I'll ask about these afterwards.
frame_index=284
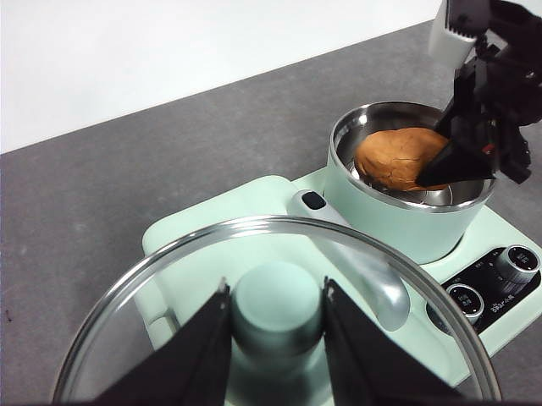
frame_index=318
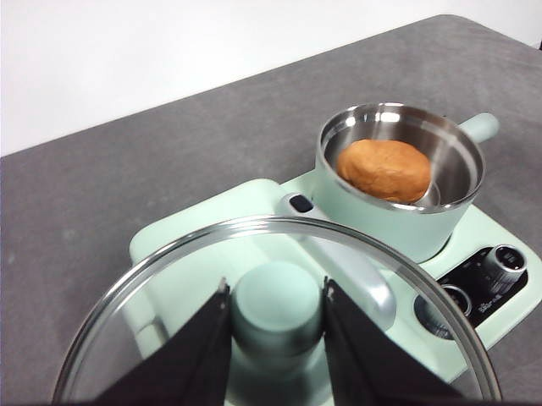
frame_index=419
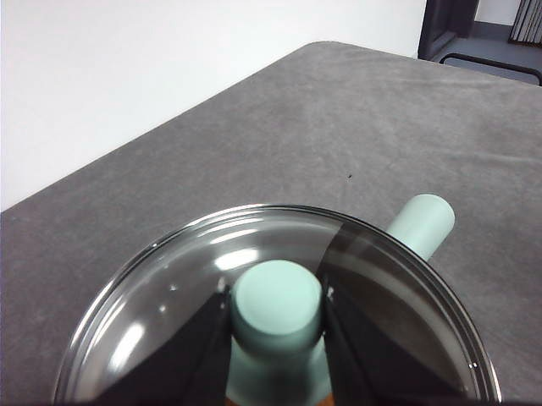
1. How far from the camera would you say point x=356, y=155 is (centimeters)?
48.9
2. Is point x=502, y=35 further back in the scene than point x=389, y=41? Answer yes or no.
yes
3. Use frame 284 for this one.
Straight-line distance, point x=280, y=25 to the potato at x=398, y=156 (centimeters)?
43.6
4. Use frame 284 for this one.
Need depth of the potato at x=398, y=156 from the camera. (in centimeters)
36.4
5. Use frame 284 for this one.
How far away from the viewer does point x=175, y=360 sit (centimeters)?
7.9
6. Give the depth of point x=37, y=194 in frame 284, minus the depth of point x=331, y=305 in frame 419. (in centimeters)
41.2
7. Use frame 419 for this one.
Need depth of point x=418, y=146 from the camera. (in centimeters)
49.9
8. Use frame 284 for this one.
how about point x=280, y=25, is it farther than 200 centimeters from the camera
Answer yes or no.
no
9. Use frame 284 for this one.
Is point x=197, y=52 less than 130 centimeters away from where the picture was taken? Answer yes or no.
yes
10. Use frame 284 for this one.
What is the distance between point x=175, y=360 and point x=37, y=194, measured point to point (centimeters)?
52.8
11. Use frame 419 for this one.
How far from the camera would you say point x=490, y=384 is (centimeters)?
13.9
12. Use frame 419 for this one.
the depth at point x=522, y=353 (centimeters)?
29.3
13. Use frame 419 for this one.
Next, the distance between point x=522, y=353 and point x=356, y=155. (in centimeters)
27.7
